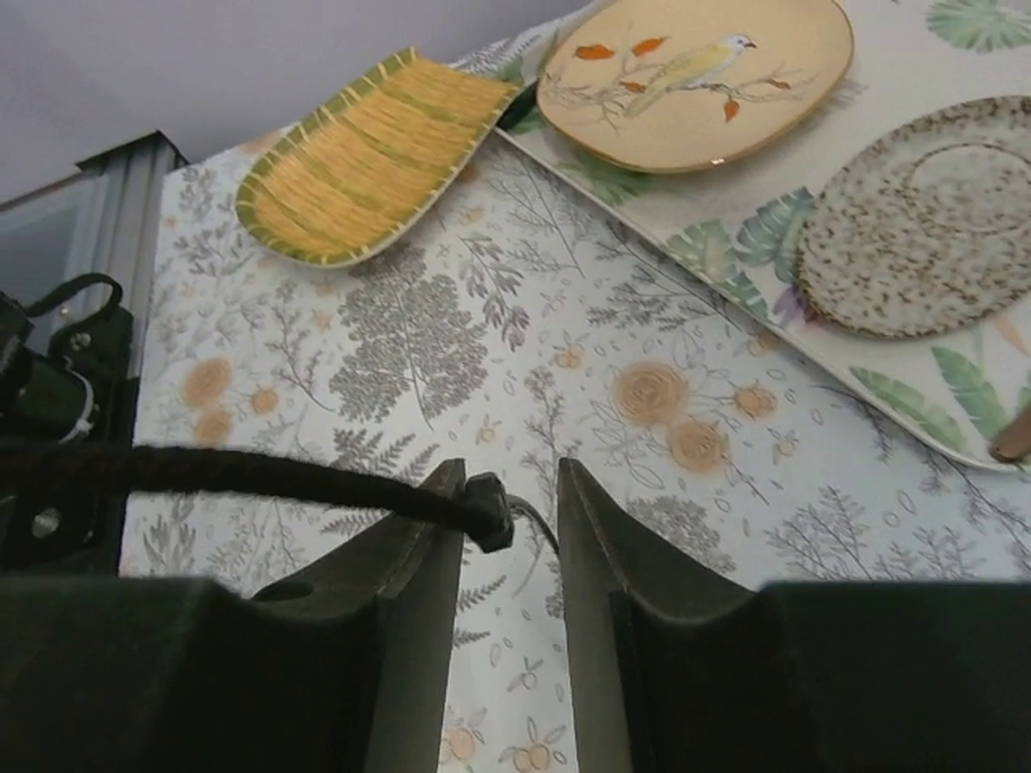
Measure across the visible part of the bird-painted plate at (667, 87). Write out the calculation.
Real span ≈ 19.5 cm
Opposite edges: (538, 86), (833, 86)
Apparent span = 833 - 538 = 295 px
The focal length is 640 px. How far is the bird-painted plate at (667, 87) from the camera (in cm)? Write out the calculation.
Depth = focal length * real span / apparent span = 640 * 19.5 / 295 = 42.3 cm
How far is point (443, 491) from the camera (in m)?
0.119
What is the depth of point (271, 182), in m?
0.486
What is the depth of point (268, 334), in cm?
44.6
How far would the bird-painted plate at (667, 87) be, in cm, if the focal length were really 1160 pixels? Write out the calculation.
Depth = focal length * real span / apparent span = 1160 * 19.5 / 295 = 76.7 cm
